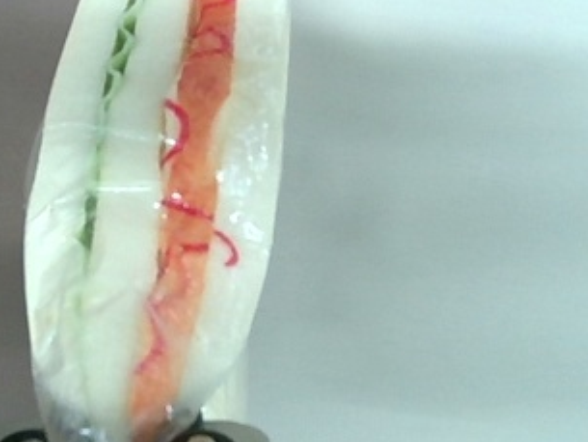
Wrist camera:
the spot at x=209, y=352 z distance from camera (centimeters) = 13
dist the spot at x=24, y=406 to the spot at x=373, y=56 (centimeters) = 19
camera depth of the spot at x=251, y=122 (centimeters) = 15
